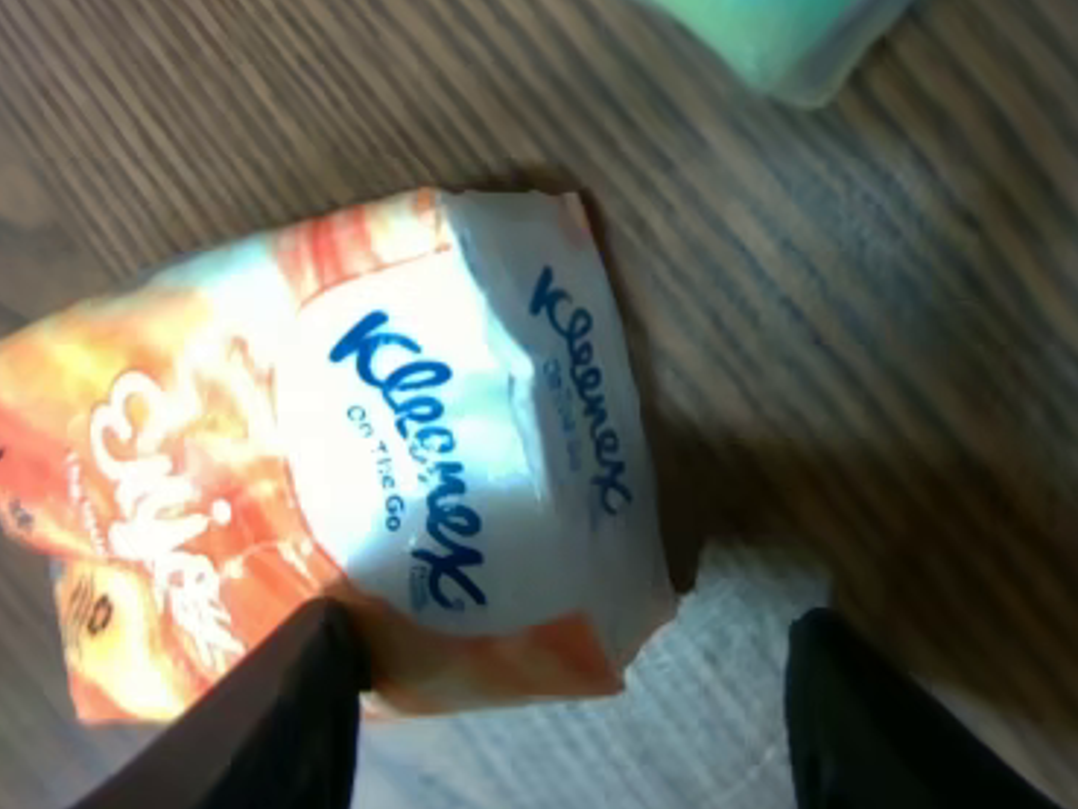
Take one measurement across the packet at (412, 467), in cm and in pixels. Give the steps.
Physical size ~ 6.8 cm
Edges: (54, 557), (638, 411)
Size in the image = sqrt((638 - 54)**2 + (557 - 411)**2) = 602 px
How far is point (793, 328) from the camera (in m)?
0.100
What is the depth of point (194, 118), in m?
0.127
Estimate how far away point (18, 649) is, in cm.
16.2
